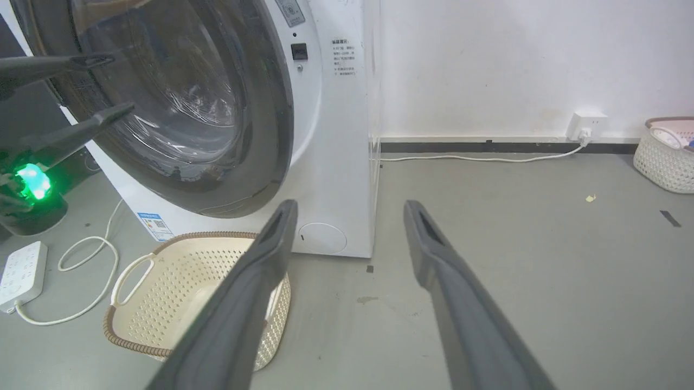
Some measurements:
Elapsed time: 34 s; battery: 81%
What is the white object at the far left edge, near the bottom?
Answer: A power strip
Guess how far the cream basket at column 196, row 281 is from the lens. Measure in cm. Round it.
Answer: ~63 cm.
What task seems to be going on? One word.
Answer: Laundry
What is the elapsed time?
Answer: The elapsed time is 34 seconds.
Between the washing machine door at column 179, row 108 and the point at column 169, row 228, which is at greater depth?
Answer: The point at column 169, row 228.
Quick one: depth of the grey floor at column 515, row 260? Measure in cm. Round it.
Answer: ~64 cm.
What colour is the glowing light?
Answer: Bright green
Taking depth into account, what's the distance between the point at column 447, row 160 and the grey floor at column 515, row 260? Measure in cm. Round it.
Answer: ~46 cm.
